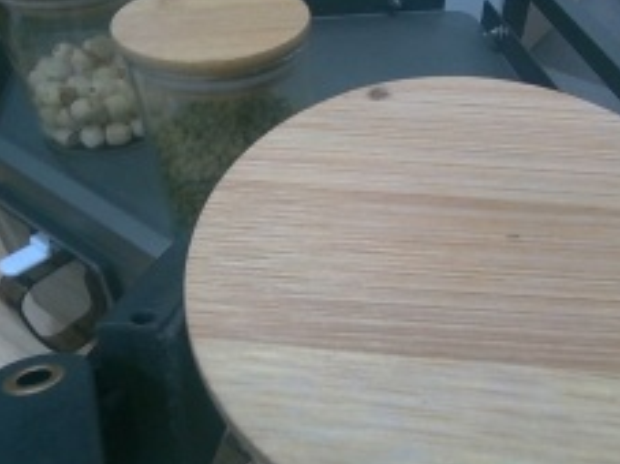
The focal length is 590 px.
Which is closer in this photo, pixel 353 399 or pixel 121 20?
pixel 353 399

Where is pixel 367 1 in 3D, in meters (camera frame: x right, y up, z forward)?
(0.038, 0.150, 0.380)

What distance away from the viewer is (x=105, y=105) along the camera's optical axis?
0.274 m

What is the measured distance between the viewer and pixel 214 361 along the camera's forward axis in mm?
65

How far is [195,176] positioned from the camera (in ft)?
0.703

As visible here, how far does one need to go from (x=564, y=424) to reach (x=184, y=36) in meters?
0.169

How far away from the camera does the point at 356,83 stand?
1.077 ft

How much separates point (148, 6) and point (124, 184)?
0.087 metres

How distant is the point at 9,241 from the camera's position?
0.302 meters

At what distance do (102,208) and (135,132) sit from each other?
0.069m

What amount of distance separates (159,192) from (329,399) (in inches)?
8.52

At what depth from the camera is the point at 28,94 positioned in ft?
0.905

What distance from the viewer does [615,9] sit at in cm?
192.9

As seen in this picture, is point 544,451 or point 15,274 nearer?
point 544,451

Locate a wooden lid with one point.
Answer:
(476,293)

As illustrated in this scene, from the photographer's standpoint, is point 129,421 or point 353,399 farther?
point 129,421

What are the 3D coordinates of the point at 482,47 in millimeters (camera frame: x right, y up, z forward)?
(107, 115, 354)

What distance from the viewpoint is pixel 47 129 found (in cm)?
28.5
